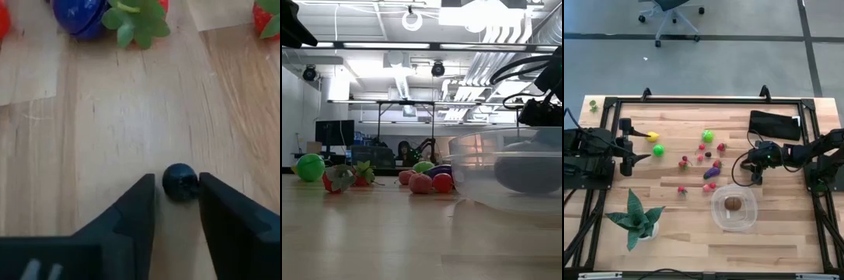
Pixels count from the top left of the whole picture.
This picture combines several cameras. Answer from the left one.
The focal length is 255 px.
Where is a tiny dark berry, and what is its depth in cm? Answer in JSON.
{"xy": [178, 183], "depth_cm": 10.4}
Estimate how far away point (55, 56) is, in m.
0.152
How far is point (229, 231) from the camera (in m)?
0.071
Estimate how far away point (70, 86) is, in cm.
14.0
